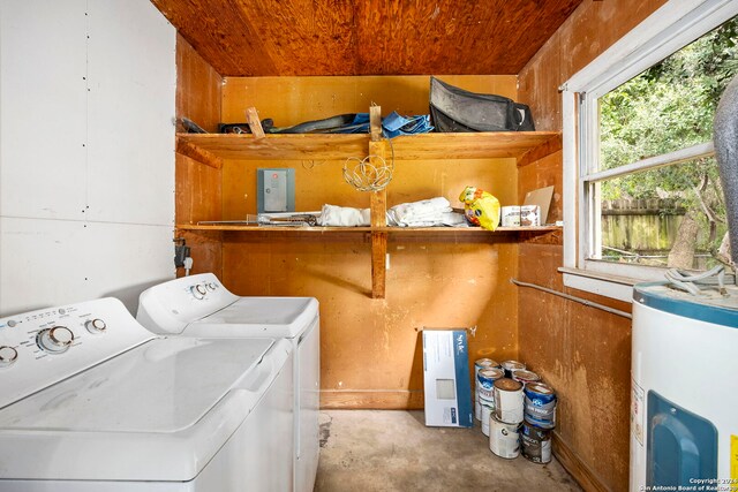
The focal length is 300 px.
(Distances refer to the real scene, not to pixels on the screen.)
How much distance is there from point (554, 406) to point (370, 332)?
110 cm

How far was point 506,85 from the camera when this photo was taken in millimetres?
2045

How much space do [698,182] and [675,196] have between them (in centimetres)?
8

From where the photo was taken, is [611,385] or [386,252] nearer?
[611,385]

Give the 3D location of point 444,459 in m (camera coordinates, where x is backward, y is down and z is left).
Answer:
(-1.63, 1.15, -0.41)

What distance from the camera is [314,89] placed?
2055 mm

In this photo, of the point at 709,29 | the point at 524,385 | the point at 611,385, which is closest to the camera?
the point at 709,29

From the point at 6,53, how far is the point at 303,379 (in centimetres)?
138

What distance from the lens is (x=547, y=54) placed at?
5.61 feet

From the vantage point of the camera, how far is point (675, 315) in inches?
24.5

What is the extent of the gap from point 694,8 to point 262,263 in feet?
7.46

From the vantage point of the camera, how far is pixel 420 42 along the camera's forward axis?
1689mm

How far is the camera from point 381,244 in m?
1.75

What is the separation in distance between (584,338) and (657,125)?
0.95 m

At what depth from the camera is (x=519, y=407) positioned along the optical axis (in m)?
1.63

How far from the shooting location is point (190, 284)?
4.57 feet

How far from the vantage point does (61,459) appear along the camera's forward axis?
0.50 metres

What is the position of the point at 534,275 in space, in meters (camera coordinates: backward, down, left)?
(-1.84, 0.18, -1.01)

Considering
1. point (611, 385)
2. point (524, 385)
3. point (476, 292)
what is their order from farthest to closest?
1. point (476, 292)
2. point (524, 385)
3. point (611, 385)

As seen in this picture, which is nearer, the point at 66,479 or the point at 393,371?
the point at 66,479

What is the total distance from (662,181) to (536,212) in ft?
1.66

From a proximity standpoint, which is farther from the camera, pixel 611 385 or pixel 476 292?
pixel 476 292

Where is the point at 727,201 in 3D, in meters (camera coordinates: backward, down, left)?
(-0.68, -0.10, -0.80)
